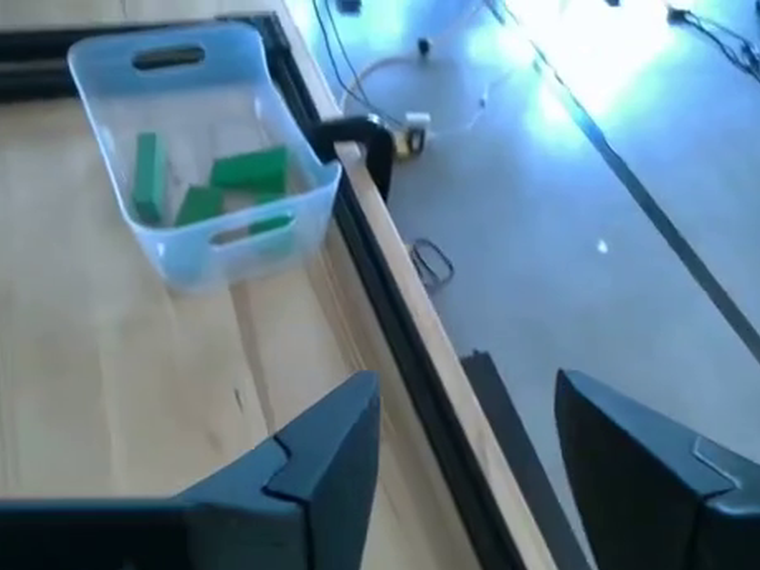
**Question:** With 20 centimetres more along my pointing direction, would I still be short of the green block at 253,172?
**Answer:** Yes

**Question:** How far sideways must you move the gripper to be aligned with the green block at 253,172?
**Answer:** 15.2 centimetres left to line up with the green block at 253,172.

